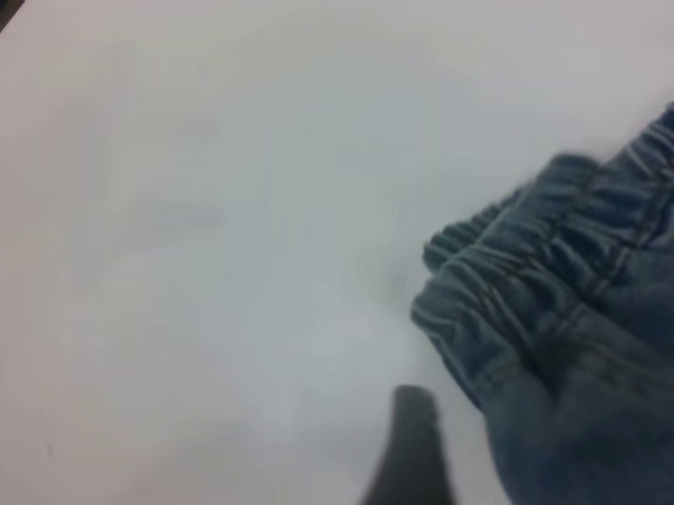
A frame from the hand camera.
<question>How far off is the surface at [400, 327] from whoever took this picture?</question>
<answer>10.9 inches.</answer>
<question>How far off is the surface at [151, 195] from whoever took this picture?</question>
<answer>15.7 inches.</answer>
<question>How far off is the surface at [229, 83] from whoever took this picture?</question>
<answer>15.7 inches.</answer>
